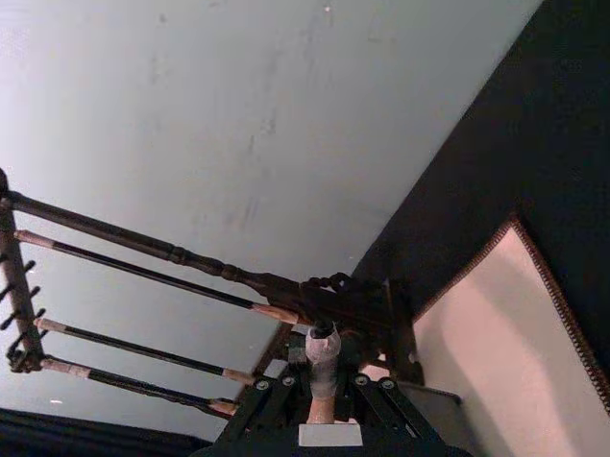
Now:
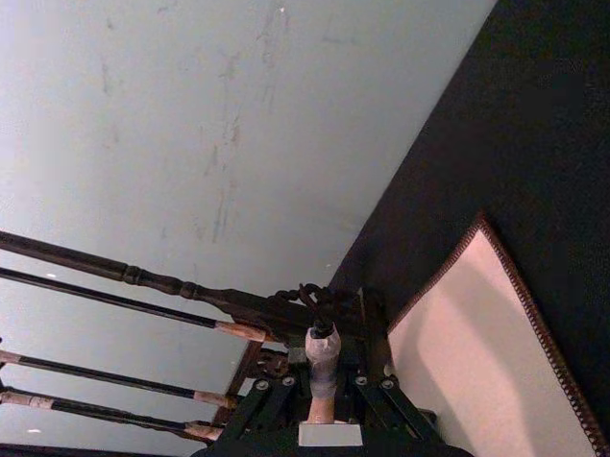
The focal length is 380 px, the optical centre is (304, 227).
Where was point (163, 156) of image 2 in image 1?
[202, 145]
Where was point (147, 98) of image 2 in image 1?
[191, 88]
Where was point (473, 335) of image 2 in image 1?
[501, 326]
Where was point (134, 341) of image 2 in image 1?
[158, 321]
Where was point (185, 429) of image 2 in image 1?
[210, 405]
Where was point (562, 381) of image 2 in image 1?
[588, 369]
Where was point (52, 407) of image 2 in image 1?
[88, 376]
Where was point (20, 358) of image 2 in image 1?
[65, 328]
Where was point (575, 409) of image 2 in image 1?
[600, 394]
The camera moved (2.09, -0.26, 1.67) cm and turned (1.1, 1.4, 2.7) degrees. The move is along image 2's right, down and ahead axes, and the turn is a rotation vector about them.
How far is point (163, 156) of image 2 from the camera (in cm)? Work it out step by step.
Match in image 1: (202, 145)
Lens distortion: small
With the camera's turn undone = (202, 145) rotated by (-1.1, -1.4, -2.7) degrees = (189, 157)
Parallax in x = 189 − 163 = 26 px
Pixels from centre = 189 − 304 = -115 px
Depth = (focal length × move right − pixels from centre × move ahead) / parallax = (380 × 2.09 − (-115) × 1.67) / 26 = (794.2 − (-192.05)) / 26 = 986.25 / 26 = 37.9 cm
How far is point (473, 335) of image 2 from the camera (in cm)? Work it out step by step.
Match in image 1: (501, 326)
Lens distortion: small
With the camera's turn undone = (501, 326) rotated by (-1.1, -1.4, -2.7) degrees = (495, 323)
Parallax in x = 495 − 473 = 22 px
Pixels from centre = 495 − 304 = 191 px
Depth = (focal length × move right − pixels from centre × move ahead) / parallax = (380 × 2.09 − 191 × 1.67) / 22 = (794.2 − 318.97) / 22 = 475.23 / 22 = 21.6 cm
